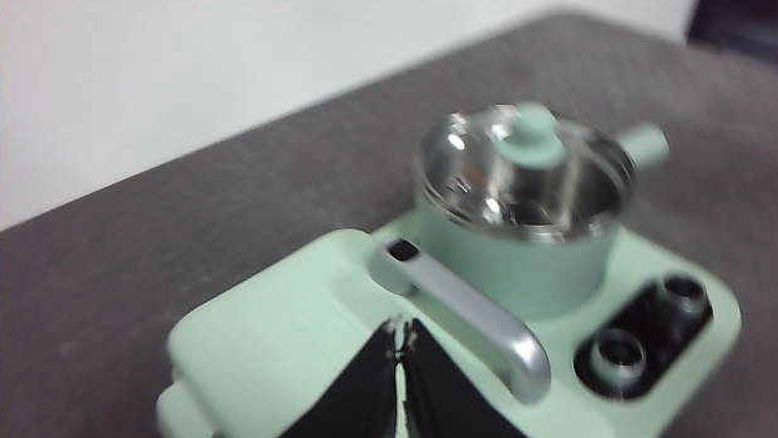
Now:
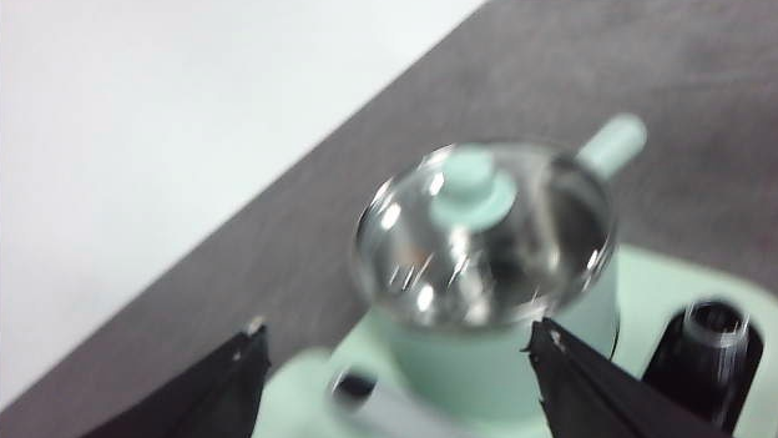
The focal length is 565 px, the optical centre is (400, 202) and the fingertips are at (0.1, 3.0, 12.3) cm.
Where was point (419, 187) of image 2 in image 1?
[486, 124]
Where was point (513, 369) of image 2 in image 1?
[523, 272]
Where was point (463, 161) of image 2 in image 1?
[532, 111]
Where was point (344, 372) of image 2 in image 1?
[394, 239]
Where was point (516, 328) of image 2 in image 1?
[534, 241]
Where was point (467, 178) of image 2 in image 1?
[532, 125]
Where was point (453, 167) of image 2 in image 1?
[524, 113]
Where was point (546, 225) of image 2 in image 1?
[572, 188]
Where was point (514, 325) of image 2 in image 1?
[533, 239]
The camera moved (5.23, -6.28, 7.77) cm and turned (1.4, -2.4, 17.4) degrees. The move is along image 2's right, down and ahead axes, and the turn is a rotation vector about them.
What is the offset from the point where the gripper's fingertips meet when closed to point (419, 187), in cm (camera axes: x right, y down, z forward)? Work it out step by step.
Match in image 1: (486, 124)
Lens distortion: small
Corrected for the turn = (486, 124) rotated by (-1.4, 2.4, -17.4) degrees = (484, 112)
Shift in y = 112 − 187 = -75 px
Pixels from centre = 112 − 202 = -90 px
Depth = (focal length × move down − pixels from centre × move ahead) ÷ shift = (565 × (-6.28) − (-90) × 7.77) ÷ (-75) = (-3548.2 − (-699.3)) ÷ (-75) = -2848.9 ÷ (-75) = 38.0 cm
Right of the camera = (x − centre x) × depth ÷ focal length = (419 − 400) × 38.0 ÷ 565 = 1.3 cm
Down from the camera = (y − centre y) × depth ÷ focal length = (187 − 202) × 38.0 ÷ 565 = -1.0 cm
Offset = (right, down, depth) − fingertips = (1.3, -1.0, 38.0) − (0.1, 3.0, 12.3) = (1.2, -4.0, 25.7) cm
Between the fingers? no
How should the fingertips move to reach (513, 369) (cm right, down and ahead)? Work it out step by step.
Match in image 1: (523, 272)
Lens distortion: small
Corrected for the turn = (523, 272) rotated by (-1.4, 2.4, -17.4) degrees = (566, 243)
Shift in y = 243 − 369 = -126 px
Pixels from centre = 243 − 202 = 41 px
Depth = (focal length × move down − pixels from centre × move ahead) ÷ shift = (565 × (-6.28) − 41 × 7.77) ÷ (-126) = (-3548.2 − 318.57) ÷ (-126) = -3866.77 ÷ (-126) = 30.7 cm
Right of the camera = (x − centre x) × depth ÷ focal length = (513 − 400) × 30.7 ÷ 565 = 6.1 cm
Down from the camera = (y − centre y) × depth ÷ focal length = (369 − 202) × 30.7 ÷ 565 = 9.1 cm
Offset = (right, down, depth) − fingertips = (6.1, 9.1, 30.7) − (0.1, 3.0, 12.3) = (6.0, 6.1, 18.4) cm
Between the fingers? no
